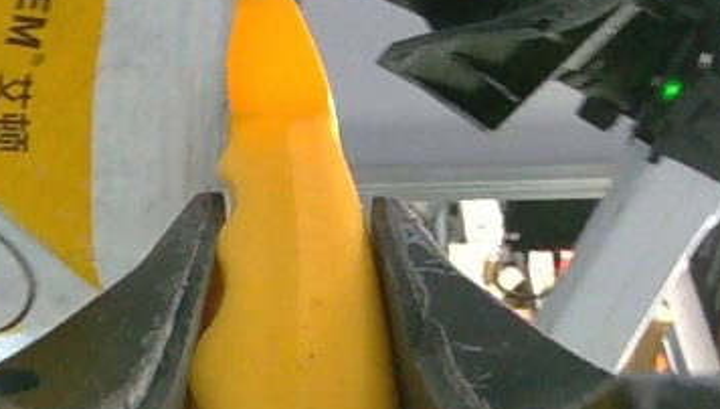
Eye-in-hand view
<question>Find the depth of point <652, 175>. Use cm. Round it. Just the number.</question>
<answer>54</answer>
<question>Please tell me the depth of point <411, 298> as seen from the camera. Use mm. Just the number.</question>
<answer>97</answer>
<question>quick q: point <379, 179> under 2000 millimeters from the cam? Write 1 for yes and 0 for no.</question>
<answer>1</answer>
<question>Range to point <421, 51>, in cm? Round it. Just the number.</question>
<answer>42</answer>
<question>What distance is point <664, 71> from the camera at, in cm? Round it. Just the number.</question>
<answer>53</answer>
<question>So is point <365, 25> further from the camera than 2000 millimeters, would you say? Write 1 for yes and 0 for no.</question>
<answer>0</answer>
